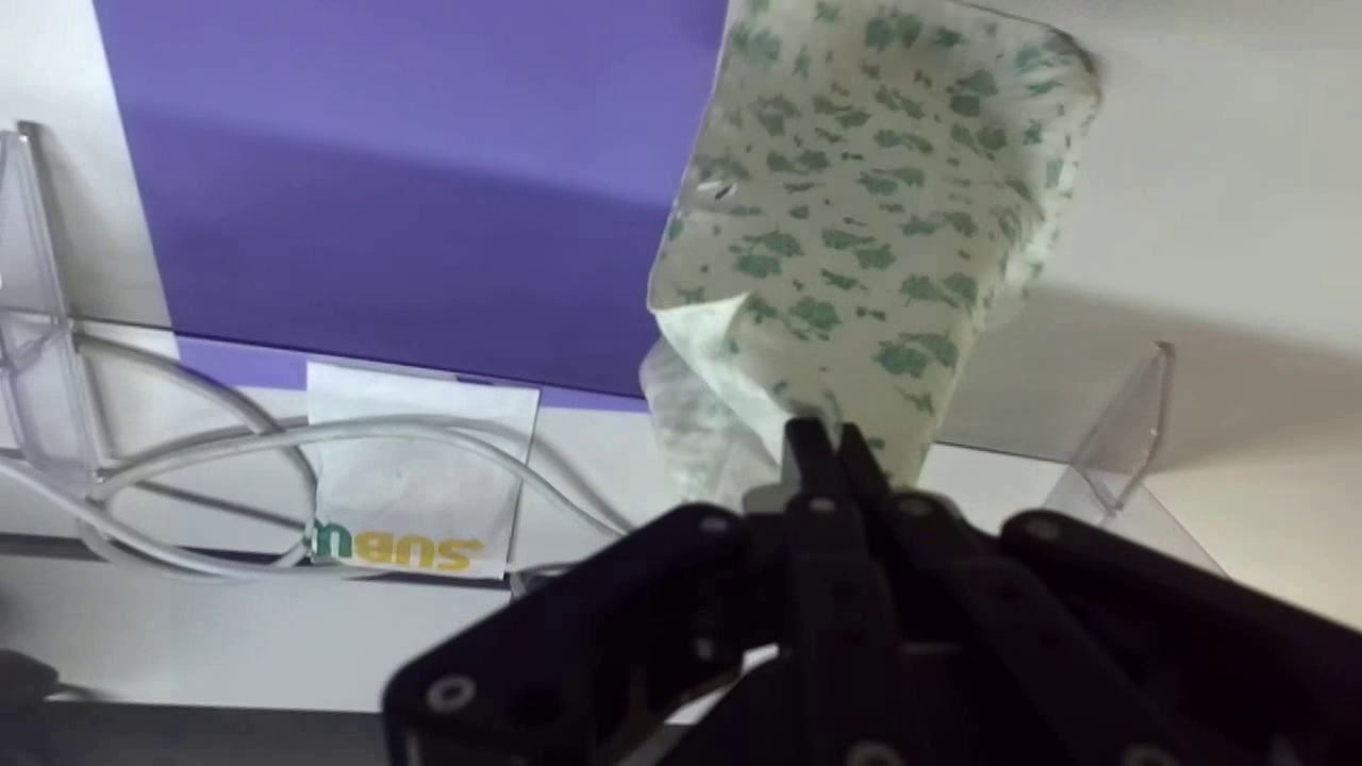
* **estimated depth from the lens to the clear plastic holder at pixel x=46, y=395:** 17 in.
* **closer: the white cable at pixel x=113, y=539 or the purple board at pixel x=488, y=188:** The purple board.
